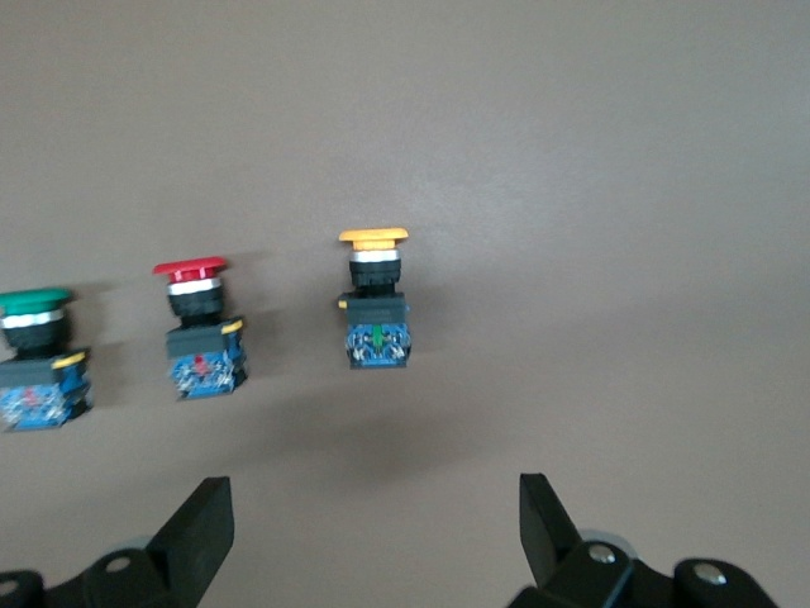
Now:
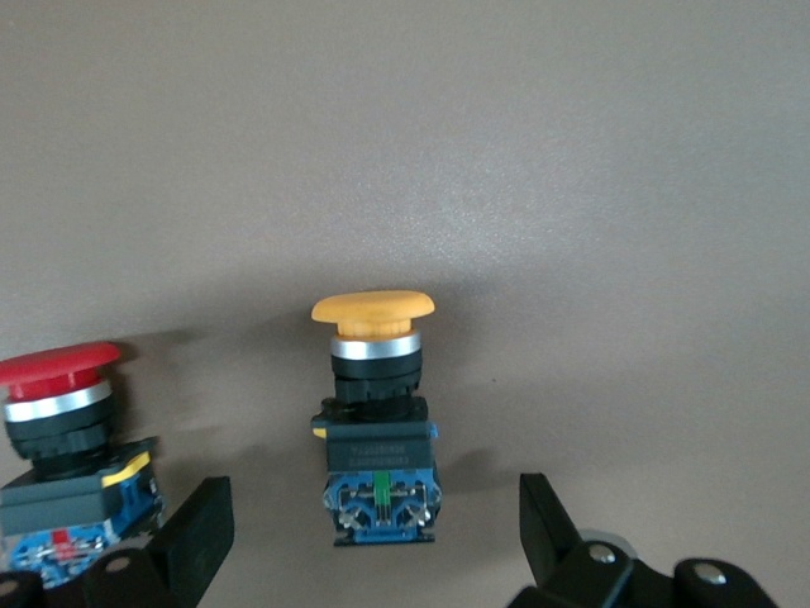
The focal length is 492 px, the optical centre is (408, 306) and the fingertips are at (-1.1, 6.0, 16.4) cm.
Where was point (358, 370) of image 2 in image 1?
[364, 268]
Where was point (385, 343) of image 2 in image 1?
[380, 253]
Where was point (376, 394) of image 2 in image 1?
[374, 281]
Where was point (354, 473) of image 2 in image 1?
[362, 326]
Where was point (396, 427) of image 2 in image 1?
[385, 301]
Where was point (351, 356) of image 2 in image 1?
[360, 260]
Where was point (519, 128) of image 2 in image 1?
[461, 132]
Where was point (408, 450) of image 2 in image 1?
[391, 313]
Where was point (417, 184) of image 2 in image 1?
[400, 165]
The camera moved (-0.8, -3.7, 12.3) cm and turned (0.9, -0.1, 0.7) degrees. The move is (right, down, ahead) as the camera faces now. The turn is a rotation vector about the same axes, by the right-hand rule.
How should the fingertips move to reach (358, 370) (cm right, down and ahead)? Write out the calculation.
Match in image 1: (364, 268)
Lens distortion: small
Without the rotation = (364, 268) rotated by (-0.9, 0.1, -0.7) degrees = (364, 276)
Disparity in y = 276 - 370 = -94 px
Pixels from centre = 276 - 306 = -30 px
Depth = (focal length * move down - pixels from centre * move ahead) / disparity = (492 * (-3.7) - (-30) * 12.3) / (-94) = (-1820.4 - (-369)) / (-94) = -1451.4 / (-94) = 15.4 cm
Right of the camera = (x - centre x) * depth / focal length = (358 - 408) * 15.4 / 492 = -1.6 cm
Down from the camera = (y - centre y) * depth / focal length = (370 - 306) * 15.4 / 492 = 2.0 cm
Offset = (right, down, depth) - fingertips = (-1.6, 2.0, 15.4) - (-1.1, 6.0, 16.4) = (-0.5, -4.0, -1.0) cm
Between the fingers? no
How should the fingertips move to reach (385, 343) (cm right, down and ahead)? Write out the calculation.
Match in image 1: (380, 253)
Lens distortion: small
Without the rotation = (380, 253) rotated by (-0.9, 0.1, -0.7) degrees = (380, 261)
Disparity in y = 261 - 343 = -82 px
Pixels from centre = 261 - 306 = -45 px
Depth = (focal length * move down - pixels from centre * move ahead) / disparity = (492 * (-3.7) - (-45) * 12.3) / (-82) = (-1820.4 - (-553.5)) / (-82) = -1266.9 / (-82) = 15.5 cm
Right of the camera = (x - centre x) * depth / focal length = (385 - 408) * 15.5 / 492 = -0.7 cm
Down from the camera = (y - centre y) * depth / focal length = (343 - 306) * 15.5 / 492 = 1.2 cm
Offset = (right, down, depth) - fingertips = (-0.7, 1.2, 15.5) - (-1.1, 6.0, 16.4) = (0.4, -4.8, -0.9) cm
Between the fingers? no
